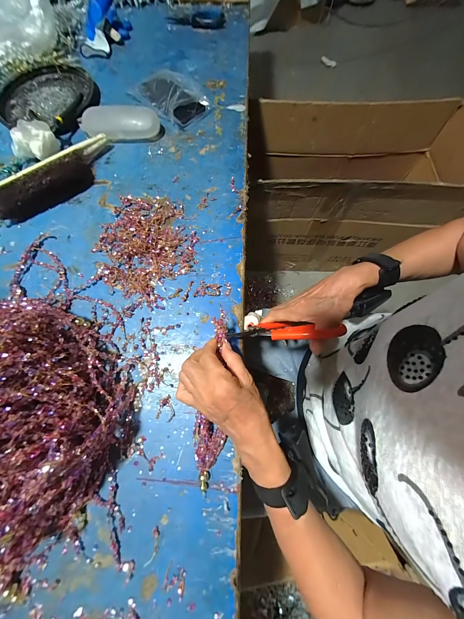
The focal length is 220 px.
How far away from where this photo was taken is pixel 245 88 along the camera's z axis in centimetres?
51.5

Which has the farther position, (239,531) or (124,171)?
(124,171)

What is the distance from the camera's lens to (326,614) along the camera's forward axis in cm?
24.0

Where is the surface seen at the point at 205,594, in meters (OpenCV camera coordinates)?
(-0.031, 0.334, 0.279)

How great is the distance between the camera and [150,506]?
306 millimetres

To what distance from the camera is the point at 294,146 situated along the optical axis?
33.01 inches

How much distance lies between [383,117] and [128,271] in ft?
3.170

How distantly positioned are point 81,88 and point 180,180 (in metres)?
0.389

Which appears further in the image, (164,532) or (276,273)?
(276,273)

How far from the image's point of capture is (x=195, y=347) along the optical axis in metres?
0.356

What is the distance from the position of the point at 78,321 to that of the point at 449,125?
47.87 inches

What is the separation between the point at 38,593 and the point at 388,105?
1.309 metres

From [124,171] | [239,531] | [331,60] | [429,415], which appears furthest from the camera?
[331,60]

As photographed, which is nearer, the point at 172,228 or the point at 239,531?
the point at 239,531

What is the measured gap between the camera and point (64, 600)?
11.16 inches

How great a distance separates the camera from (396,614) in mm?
207

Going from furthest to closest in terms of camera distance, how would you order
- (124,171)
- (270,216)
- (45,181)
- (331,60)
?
1. (331,60)
2. (270,216)
3. (124,171)
4. (45,181)

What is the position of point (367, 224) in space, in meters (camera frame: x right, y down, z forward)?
(0.481, -0.305, 0.788)

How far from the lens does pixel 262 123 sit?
2.575ft

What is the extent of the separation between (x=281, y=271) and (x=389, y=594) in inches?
40.64

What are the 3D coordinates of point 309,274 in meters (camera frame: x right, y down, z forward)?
(0.398, -0.187, 1.149)

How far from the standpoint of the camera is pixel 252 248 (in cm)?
96.0

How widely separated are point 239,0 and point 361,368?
1094 millimetres
